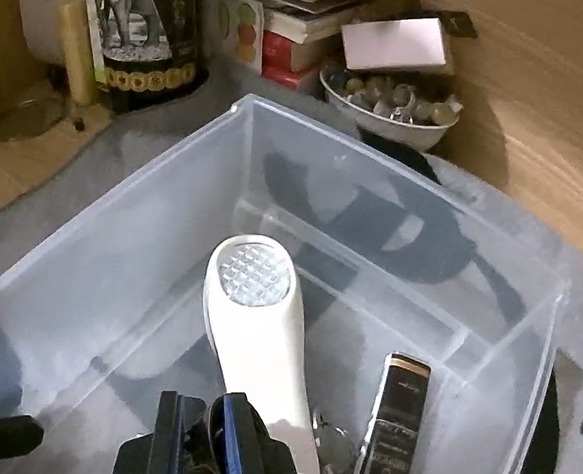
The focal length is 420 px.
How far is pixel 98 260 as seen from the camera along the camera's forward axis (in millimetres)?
143

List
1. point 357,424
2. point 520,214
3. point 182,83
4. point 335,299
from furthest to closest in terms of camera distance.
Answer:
point 520,214, point 182,83, point 335,299, point 357,424

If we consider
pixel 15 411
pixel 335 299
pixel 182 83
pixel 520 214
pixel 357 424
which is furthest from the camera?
pixel 520 214

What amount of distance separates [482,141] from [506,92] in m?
0.05

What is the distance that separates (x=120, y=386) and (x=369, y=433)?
0.11 m

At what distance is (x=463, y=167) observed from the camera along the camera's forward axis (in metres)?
0.36

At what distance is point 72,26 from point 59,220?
7.04 inches

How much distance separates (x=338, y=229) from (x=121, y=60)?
173 millimetres

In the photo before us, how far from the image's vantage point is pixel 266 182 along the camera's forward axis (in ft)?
0.70

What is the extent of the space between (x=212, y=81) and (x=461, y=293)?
213 mm

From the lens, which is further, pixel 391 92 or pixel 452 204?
pixel 391 92

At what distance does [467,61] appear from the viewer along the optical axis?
0.31 m

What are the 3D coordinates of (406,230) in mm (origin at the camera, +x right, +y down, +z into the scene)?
(51, -4, 182)

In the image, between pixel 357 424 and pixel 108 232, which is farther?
pixel 357 424

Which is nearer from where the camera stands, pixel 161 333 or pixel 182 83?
pixel 161 333

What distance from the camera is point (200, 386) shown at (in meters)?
0.17

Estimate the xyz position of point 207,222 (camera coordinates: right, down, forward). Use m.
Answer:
(-0.040, -0.007, 0.202)

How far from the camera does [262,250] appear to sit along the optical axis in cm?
17.5

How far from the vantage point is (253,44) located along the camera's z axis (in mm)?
285

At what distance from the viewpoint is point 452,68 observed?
0.30 metres

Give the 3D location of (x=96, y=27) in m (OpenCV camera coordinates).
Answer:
(-0.142, -0.173, 0.280)

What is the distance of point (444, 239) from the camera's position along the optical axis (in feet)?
0.56

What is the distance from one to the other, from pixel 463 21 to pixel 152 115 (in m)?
0.23
